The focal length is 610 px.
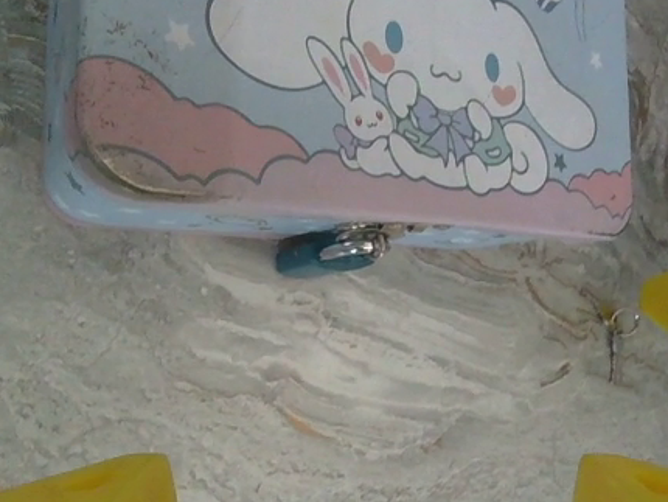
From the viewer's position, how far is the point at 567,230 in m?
0.184

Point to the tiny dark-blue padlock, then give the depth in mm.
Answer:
(317, 251), 191 mm

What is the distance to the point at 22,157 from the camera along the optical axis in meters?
0.172

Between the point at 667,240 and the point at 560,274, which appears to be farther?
the point at 667,240

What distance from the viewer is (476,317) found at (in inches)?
10.26

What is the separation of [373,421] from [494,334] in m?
0.073

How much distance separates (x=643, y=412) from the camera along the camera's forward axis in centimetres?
32.2

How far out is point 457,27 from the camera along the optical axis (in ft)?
0.541

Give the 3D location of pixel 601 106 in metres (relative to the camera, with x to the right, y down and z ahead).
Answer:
(0.088, -0.048, 0.198)

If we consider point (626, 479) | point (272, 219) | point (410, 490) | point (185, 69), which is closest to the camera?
point (626, 479)

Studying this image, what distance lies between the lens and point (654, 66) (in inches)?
14.07

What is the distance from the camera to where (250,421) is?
7.94 inches

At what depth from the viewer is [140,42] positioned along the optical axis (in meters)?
0.118

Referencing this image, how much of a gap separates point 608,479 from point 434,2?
0.415ft

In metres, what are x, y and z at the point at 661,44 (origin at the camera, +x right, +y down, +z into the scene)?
(0.199, -0.125, 0.363)

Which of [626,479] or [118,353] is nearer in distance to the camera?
[626,479]

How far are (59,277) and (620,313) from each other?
0.272 metres

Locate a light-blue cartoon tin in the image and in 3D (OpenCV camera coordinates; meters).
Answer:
(325, 42), at (-0.002, -0.048, 0.141)

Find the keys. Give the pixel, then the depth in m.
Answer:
(617,338), 0.314 m

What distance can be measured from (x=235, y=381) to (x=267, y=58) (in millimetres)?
110
